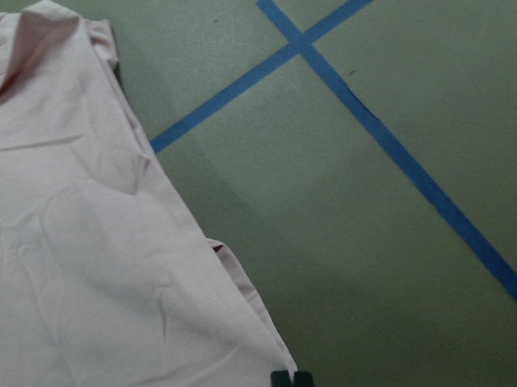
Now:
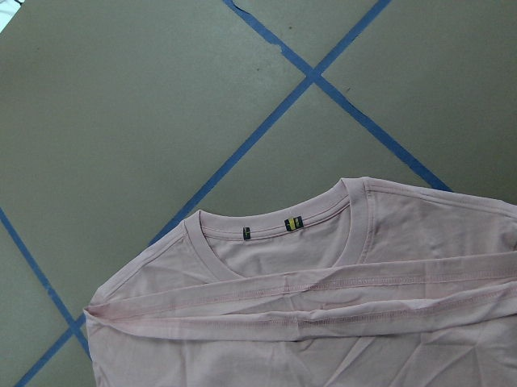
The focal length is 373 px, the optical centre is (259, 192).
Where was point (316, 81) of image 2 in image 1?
[303, 53]
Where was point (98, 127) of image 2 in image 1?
out of view
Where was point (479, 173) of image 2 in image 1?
out of view
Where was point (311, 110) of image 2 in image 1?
[289, 94]
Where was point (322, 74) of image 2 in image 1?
[314, 44]
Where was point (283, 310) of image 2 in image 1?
out of view
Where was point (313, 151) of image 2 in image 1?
[283, 158]
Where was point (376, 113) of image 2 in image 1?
[393, 115]
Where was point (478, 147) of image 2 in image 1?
out of view
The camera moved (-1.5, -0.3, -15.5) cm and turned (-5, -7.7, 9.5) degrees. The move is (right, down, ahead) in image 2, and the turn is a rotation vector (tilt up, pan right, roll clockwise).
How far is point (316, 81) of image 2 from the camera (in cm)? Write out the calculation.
Match in image 1: (303, 53)
Lens distortion: small
Without the rotation = (303, 53) rotated by (5, 7.7, -9.5) degrees = (329, 1)
Disparity in y = 1 - 81 = -80 px
Pixels from centre = 1 - 192 = -191 px
Depth = (focal length · move down - pixels from centre · move ahead) / disparity = (373 · (-0.3) - (-191) · (-15.5)) / (-80) = (-111.9 - 2960.5) / (-80) = -3072.4 / (-80) = 38.4 cm
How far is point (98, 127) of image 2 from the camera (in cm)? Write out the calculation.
Match in image 1: out of view, so can't triangulate
Estimated depth ≈ 46.0 cm
